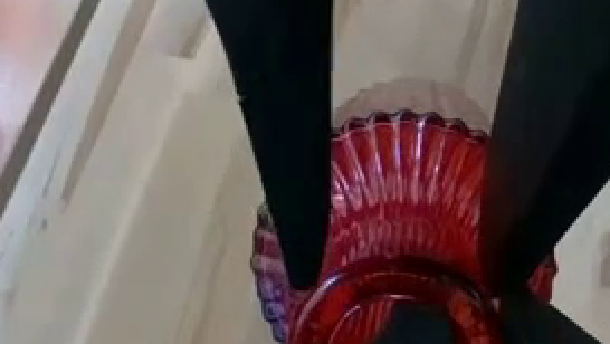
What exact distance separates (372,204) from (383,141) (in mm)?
14

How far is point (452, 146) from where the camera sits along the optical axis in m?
0.13

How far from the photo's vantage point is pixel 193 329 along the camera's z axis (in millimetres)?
429

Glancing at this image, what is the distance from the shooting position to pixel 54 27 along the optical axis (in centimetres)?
34.3

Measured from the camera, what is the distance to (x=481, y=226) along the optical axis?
4.35 inches

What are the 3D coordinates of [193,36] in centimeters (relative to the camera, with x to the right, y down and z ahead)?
(-7.2, -9.0, 50.4)

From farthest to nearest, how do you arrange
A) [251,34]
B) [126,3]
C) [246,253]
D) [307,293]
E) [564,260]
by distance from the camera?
[126,3]
[246,253]
[564,260]
[307,293]
[251,34]

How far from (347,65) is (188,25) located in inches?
4.50

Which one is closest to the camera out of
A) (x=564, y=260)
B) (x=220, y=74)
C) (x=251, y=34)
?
(x=251, y=34)

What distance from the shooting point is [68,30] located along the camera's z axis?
0.34 m

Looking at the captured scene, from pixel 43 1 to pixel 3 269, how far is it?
0.19 m

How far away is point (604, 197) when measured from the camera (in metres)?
0.41

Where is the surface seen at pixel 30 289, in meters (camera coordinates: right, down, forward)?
(-0.162, 0.071, 0.461)

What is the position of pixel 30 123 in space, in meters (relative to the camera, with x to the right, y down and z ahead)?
(-0.115, -0.020, 0.330)

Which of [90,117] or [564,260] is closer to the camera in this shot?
[564,260]

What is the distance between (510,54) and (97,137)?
1.357 ft

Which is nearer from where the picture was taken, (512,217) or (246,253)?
(512,217)

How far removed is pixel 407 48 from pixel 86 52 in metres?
0.22

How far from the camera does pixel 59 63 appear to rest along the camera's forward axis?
34.1 centimetres

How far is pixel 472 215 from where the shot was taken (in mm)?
116

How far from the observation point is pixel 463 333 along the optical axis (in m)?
0.10

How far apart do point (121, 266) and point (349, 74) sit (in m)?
0.18

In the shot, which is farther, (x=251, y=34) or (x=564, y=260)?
(x=564, y=260)
